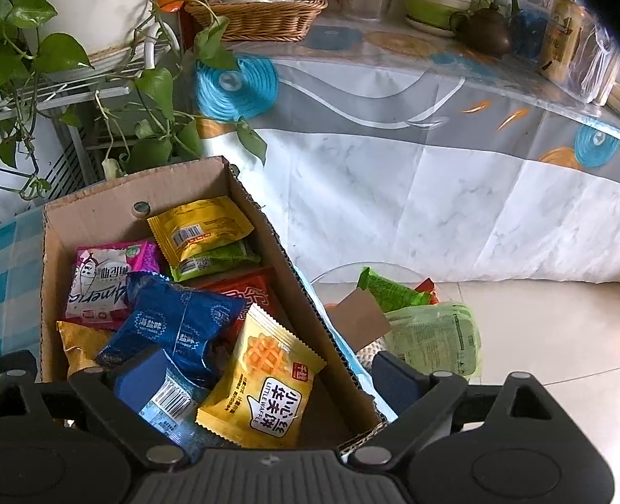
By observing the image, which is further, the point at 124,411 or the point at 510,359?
the point at 510,359

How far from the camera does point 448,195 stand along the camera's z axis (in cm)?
53.4

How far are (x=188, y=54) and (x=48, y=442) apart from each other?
445 mm

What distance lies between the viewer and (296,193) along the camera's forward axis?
52.5 cm

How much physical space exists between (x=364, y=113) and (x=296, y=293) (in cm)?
27.8

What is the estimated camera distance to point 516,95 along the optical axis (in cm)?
40.0

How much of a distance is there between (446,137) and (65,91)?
48.4 centimetres

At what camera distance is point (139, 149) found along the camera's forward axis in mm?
353

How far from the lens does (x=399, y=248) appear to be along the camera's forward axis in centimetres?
62.2

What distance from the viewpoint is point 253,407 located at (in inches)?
7.40

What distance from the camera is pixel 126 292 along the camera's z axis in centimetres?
23.3

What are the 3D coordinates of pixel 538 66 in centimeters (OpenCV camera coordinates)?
(42.5, -33.2, 49.0)

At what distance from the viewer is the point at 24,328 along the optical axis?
0.886 feet

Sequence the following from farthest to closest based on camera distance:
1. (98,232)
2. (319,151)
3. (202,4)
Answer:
(319,151), (202,4), (98,232)

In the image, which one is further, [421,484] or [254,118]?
[254,118]

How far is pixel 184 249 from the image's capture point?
0.292 meters

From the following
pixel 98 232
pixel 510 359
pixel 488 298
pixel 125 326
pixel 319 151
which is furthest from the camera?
pixel 488 298

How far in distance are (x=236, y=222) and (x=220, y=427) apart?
197 mm

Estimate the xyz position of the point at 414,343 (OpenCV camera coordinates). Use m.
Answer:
(0.150, 0.127, 0.486)

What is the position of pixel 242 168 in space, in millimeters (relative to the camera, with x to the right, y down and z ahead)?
(-91, -114, 476)

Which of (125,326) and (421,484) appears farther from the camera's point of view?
(125,326)

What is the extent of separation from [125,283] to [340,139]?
1.090ft

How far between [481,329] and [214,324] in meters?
0.594
